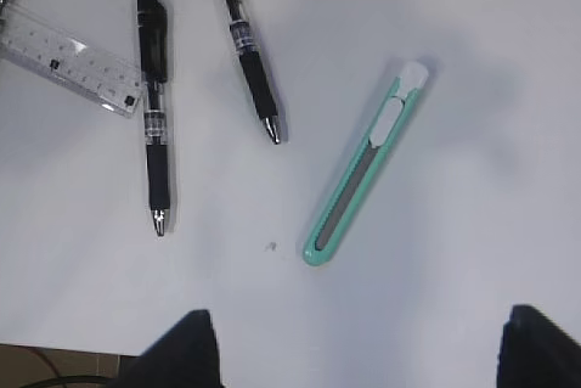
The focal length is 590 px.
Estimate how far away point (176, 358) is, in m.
0.096
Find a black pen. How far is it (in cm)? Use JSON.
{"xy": [252, 63], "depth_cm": 33.9}
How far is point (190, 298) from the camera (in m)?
0.361
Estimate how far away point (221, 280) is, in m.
0.357
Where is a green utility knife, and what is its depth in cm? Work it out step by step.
Pixel: (325, 240)
Opposite edges: (310, 264), (421, 64)
Size in pixels = √((421 − 310)² + (264 − 64)²) = 229 px
True size ≈ 12.8 cm
Depth = focal length × true size ÷ size in pixels = 590 × 12.8 ÷ 229 = 33.0 cm
